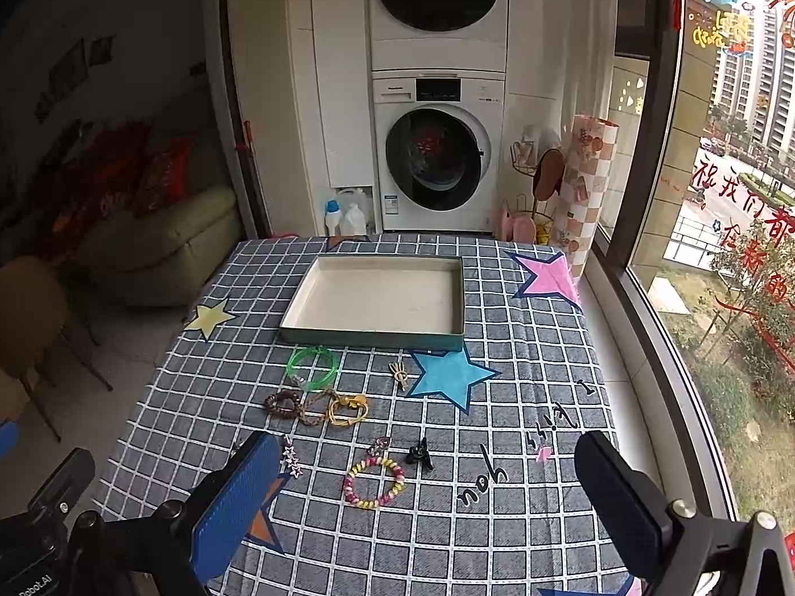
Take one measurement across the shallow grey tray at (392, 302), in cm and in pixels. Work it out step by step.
True size ≈ 30.5 cm
Edge pixels: (294, 297), (464, 304)
Apparent size = √((464 - 294)² + (304 - 297)²) = 170 px
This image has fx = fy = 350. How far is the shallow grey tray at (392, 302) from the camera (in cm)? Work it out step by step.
Depth = focal length · true size / apparent size = 350 · 30.5 / 170 = 62.8 cm
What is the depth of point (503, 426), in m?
0.44
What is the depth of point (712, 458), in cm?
71.4
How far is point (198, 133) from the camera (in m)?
1.32
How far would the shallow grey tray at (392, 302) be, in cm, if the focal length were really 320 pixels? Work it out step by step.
Depth = focal length · true size / apparent size = 320 · 30.5 / 170 = 57.4 cm
